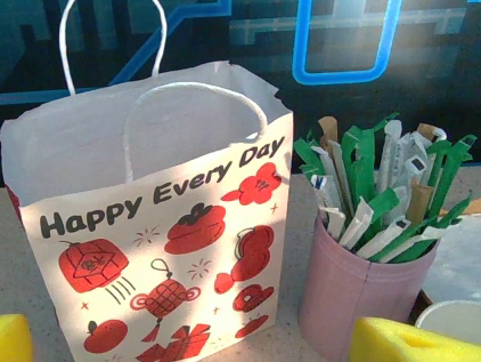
**If the wrist camera were remounted upside down, on which side of the gripper would the white cup show up in its photos, left or right?**
left

**Would a leftward sideways sweep of the gripper, in the camera's view, be the direction that could clip the white cup?**
no

